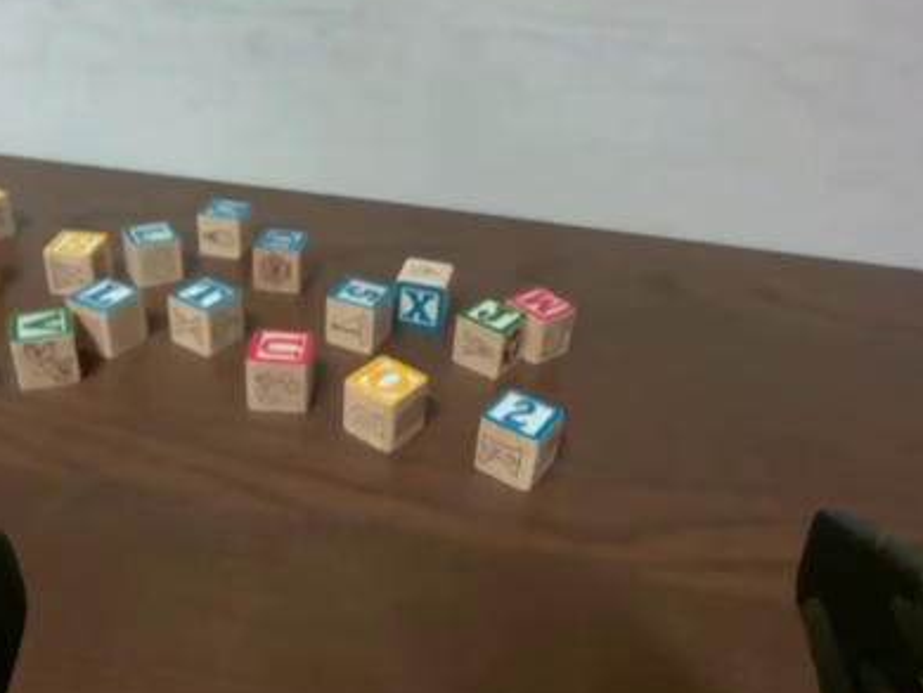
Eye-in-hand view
Query: If the hand keeps moving straight where it points, how far until the fingertips are level with the yellow-topped cube @ (x=384, y=386)?
1. 1175 mm
2. 536 mm
3. 2577 mm
4. 244 mm
Result: 4
Query: What lateral offset do the fingertips have to make up to be aligned with the yellow-topped cube @ (x=384, y=386)?
Result: 6 mm left.
